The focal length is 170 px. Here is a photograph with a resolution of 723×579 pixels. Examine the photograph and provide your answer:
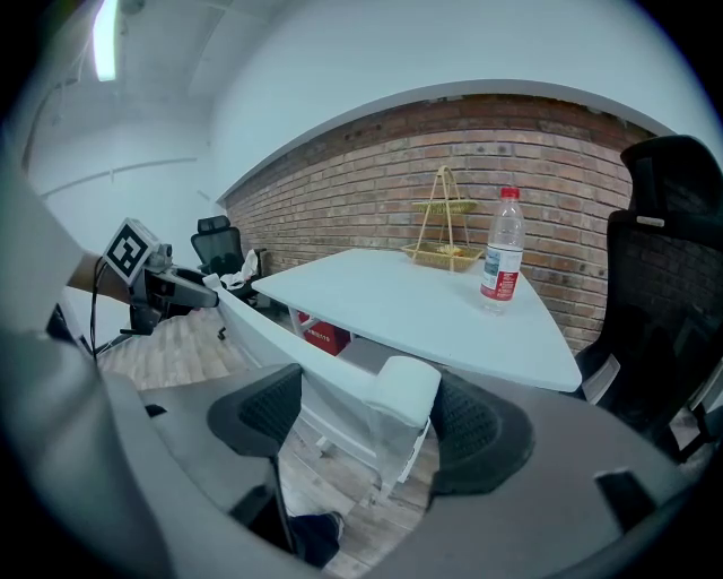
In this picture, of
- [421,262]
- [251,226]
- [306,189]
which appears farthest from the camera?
[251,226]

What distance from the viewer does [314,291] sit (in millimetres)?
436

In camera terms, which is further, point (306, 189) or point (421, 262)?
point (306, 189)

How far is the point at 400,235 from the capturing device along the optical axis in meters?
0.800

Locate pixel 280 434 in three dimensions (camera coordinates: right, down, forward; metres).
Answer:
(-0.041, 0.076, 0.065)

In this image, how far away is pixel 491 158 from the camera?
18.59 inches

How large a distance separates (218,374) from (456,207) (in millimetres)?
1702

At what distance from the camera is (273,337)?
0.370 feet

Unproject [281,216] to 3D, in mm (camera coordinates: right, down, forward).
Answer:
(-655, -546, 1270)

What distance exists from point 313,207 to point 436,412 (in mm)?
1184

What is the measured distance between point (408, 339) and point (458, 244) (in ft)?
1.939

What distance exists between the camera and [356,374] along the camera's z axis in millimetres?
87

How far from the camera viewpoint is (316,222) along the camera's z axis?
107.4 centimetres

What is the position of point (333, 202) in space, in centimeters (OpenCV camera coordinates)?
(-16.8, -47.5, 94.9)

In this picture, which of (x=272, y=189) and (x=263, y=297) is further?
(x=263, y=297)

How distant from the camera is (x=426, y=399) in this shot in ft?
0.210

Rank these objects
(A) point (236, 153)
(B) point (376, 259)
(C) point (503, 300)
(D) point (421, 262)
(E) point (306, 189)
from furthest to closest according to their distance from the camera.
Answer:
(A) point (236, 153) > (E) point (306, 189) > (B) point (376, 259) > (D) point (421, 262) > (C) point (503, 300)

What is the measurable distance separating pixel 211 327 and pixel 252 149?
1.820 m

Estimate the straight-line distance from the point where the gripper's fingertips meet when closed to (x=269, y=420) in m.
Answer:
0.059

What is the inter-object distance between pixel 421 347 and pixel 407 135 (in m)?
0.846

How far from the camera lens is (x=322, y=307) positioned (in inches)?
14.04

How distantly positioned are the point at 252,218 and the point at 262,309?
3.250ft

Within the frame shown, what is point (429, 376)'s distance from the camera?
74 mm

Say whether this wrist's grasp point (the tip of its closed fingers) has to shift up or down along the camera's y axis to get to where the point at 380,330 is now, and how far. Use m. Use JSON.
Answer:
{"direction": "down", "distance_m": 0.023}

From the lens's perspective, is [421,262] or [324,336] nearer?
[421,262]

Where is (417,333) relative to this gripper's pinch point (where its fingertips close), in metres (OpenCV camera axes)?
(0.094, 0.025, 0.152)

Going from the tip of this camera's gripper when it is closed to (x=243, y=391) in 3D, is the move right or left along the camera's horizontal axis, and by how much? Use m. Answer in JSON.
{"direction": "left", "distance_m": 0.040}
